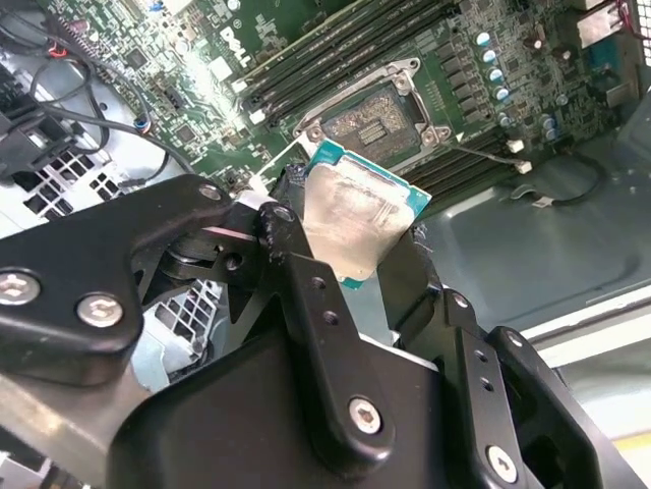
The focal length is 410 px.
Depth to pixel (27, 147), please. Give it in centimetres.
Estimated at 23.5 cm.
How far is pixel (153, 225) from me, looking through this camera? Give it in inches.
Looks like 3.2 in.
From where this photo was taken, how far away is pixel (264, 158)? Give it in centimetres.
I'd say 31.7 cm.
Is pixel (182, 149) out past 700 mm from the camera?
Nope.
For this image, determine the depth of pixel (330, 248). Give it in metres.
0.153 m.
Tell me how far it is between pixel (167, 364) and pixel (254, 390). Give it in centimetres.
My estimate is 30.8 cm.
